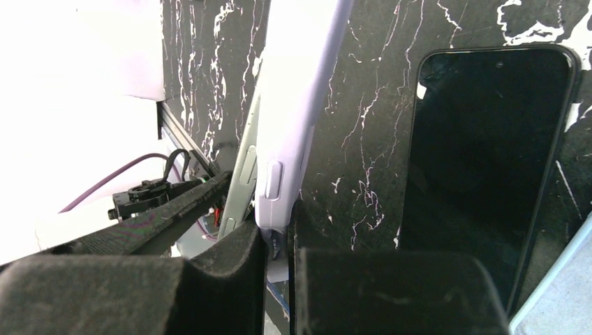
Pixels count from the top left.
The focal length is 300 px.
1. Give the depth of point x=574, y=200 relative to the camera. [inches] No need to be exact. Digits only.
5
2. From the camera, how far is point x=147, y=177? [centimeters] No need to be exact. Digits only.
73
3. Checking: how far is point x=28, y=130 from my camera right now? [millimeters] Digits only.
549
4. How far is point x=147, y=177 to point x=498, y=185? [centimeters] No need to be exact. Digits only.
74
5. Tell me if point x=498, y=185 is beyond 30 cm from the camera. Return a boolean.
False
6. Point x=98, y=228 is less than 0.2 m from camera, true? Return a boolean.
False
